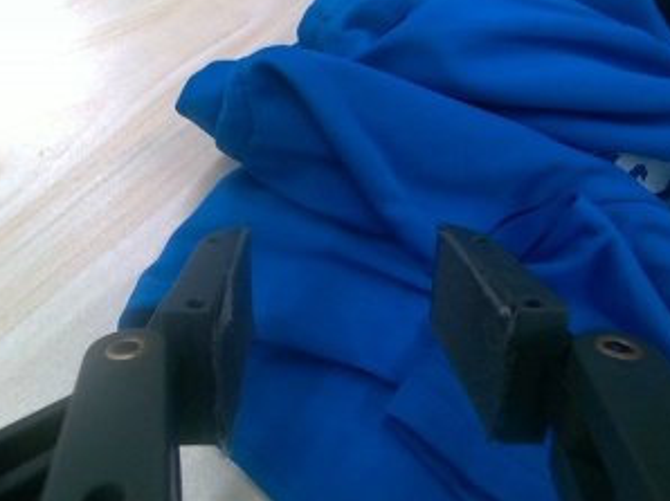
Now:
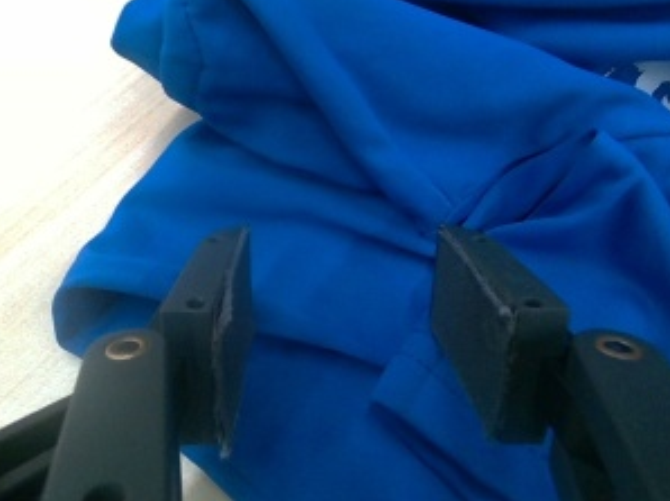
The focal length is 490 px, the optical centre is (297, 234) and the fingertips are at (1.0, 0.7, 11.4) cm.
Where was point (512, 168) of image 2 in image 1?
[507, 222]
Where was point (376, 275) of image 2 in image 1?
[392, 305]
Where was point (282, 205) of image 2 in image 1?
[312, 243]
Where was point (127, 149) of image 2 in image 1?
[176, 188]
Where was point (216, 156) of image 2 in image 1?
[255, 199]
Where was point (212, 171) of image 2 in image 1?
[253, 212]
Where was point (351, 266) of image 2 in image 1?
[367, 298]
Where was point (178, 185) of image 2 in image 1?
[221, 222]
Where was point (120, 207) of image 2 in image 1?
[171, 240]
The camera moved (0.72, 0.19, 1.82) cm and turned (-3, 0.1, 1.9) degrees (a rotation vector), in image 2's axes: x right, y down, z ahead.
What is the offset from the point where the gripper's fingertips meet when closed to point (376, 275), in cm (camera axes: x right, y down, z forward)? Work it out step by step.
In image 1: (392, 305)
Lens distortion: small, but the point shifts too little to triangulate reliably
Estimated depth ≈ 10.3 cm
Right of the camera = (x - centre x) * depth / focal length = (376 - 297) * 10.3 / 490 = 1.7 cm
Down from the camera = (y - centre y) * depth / focal length = (275 - 234) * 10.3 / 490 = 0.9 cm
Offset = (right, down, depth) - fingertips = (1.7, 0.9, 10.3) - (1.0, 0.7, 11.4) = (0.7, 0.2, -1.1) cm
Between the fingers? yes
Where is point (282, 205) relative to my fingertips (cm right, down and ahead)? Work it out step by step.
In image 1: (312, 243)
Lens distortion: small
Without the rotation = (312, 243) rotated by (3, -0.1, -1.9) degrees = (311, 217)
Shift in x = 311 - 282 = 29 px
Pixels from centre = 311 - 297 = 14 px
Depth = (focal length * move right - pixels from centre * move ahead) / shift = (490 * 0.72 - 14 * 1.82) / 29 = (352.8 - 25.48) / 29 = 327.32 / 29 = 11.3 cm
Right of the camera = (x - centre x) * depth / focal length = (282 - 297) * 11.3 / 490 = -0.3 cm
Down from the camera = (y - centre y) * depth / focal length = (205 - 234) * 11.3 / 490 = -0.7 cm
Offset = (right, down, depth) - fingertips = (-0.3, -0.7, 11.3) - (1.0, 0.7, 11.4) = (-1.3, -1.4, -0.1) cm
Between the fingers? maybe
